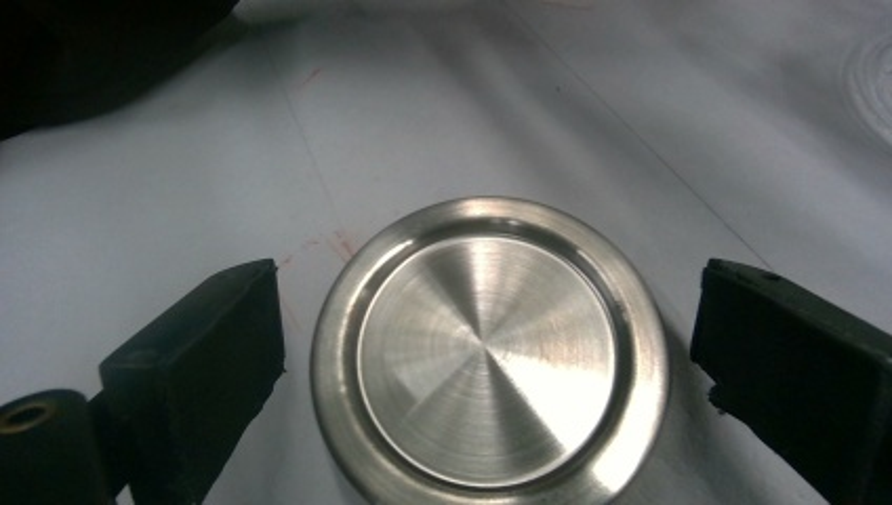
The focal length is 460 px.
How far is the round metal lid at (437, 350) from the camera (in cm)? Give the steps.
Real size ≈ 7.0 cm
Edge pixels: (314, 350), (663, 350)
Apparent size = 663 − 314 = 349 px
Distance = focal length × real size / apparent size = 460 × 7.0 / 349 = 9.2 cm
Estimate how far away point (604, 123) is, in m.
0.142
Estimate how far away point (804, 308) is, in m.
0.066
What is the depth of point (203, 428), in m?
0.064
